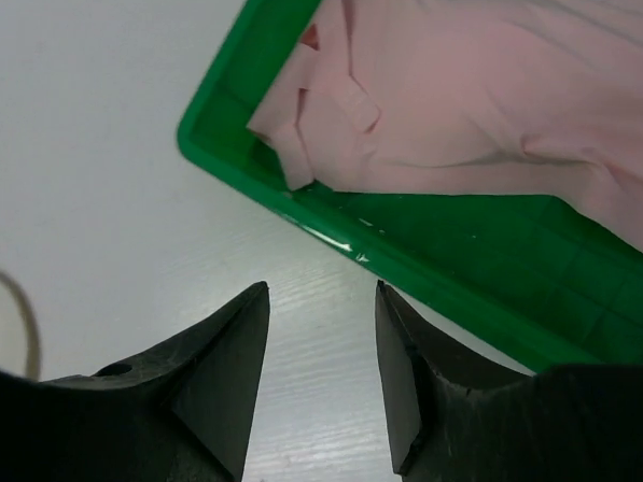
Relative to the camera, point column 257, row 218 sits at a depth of 31cm.
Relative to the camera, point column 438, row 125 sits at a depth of 25cm.
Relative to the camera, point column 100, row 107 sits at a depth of 38cm.
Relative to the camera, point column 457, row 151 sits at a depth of 25cm.
